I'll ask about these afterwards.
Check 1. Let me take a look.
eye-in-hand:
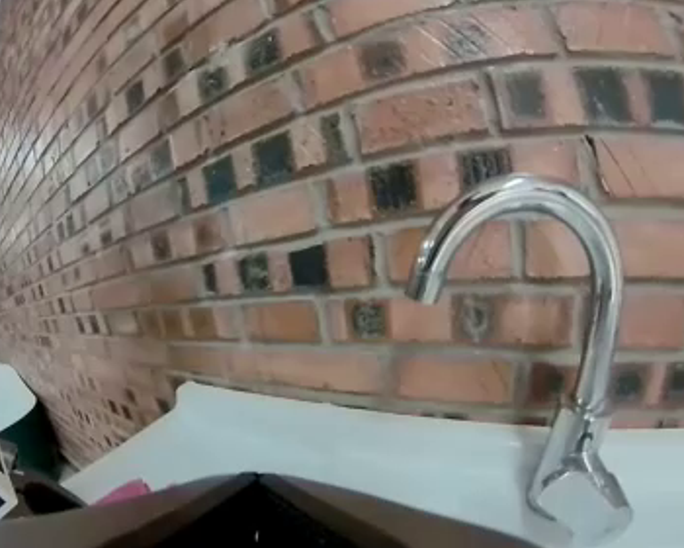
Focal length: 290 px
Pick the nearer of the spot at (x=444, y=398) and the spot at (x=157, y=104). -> spot at (x=444, y=398)
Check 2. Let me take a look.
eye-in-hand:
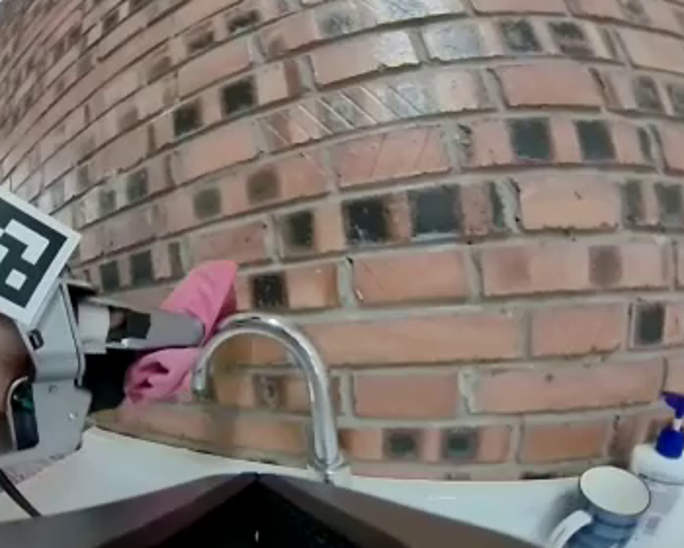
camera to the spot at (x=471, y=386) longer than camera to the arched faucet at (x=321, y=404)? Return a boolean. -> True
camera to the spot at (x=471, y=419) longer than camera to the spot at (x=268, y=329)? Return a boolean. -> True
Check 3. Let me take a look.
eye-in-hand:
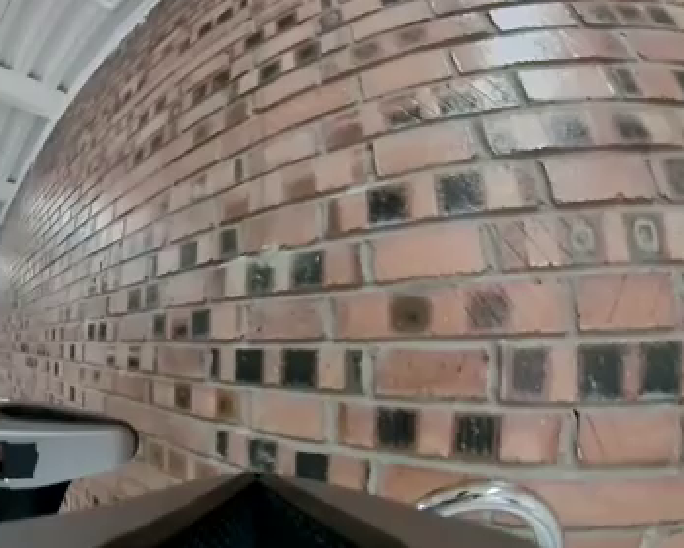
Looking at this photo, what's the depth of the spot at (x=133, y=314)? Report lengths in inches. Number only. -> 19.4
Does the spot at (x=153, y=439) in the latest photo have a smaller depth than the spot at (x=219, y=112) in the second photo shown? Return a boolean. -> False
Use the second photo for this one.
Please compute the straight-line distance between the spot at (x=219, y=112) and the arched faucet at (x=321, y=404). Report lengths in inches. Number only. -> 14.0
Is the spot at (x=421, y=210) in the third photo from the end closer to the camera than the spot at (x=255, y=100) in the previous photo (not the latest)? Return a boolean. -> True
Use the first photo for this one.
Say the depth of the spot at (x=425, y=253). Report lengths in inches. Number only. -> 7.7
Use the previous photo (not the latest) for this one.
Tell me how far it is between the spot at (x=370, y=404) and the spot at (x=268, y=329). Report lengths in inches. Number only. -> 6.1
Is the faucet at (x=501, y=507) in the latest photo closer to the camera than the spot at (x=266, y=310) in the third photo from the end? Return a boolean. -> True
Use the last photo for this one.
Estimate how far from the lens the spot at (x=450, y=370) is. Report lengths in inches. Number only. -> 11.3
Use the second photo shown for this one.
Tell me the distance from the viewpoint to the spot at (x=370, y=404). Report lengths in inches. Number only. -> 12.3
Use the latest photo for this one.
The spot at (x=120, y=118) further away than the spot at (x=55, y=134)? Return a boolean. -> False
